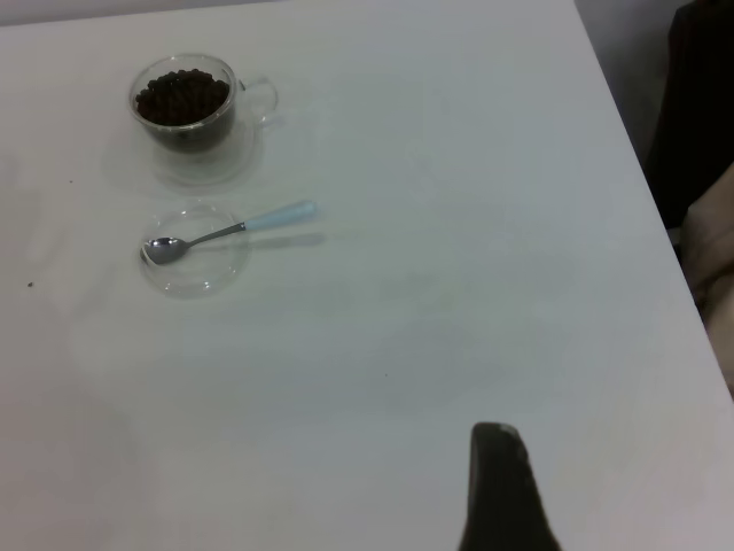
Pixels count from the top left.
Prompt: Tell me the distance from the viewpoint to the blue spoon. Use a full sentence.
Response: The camera sees the blue spoon at a depth of 58.1 centimetres.

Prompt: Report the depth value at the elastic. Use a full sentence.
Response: I can't tell, because I don't see any elastic.

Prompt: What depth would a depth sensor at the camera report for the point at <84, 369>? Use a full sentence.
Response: The point at <84, 369> sits 52.1 centimetres from the camera.

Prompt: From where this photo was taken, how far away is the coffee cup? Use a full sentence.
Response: The camera sees the coffee cup at a depth of 58.6 centimetres.

